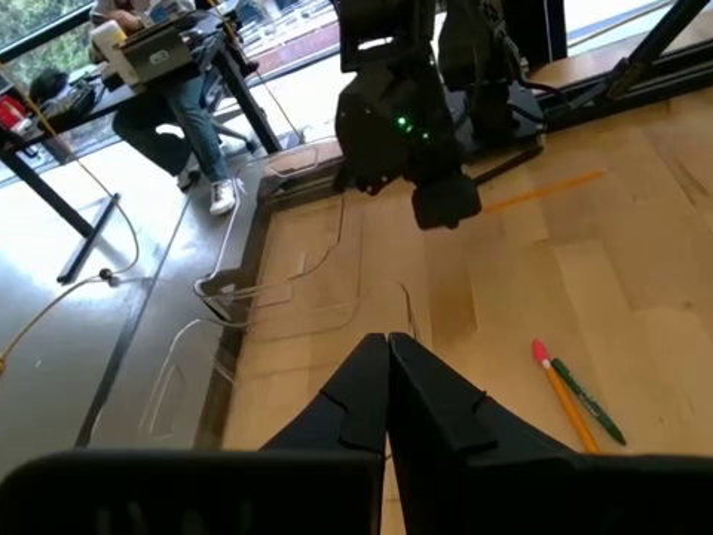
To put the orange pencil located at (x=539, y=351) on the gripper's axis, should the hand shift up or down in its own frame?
down

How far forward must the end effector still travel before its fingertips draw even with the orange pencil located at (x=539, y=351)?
29.9 cm

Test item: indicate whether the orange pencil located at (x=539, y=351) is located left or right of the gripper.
right

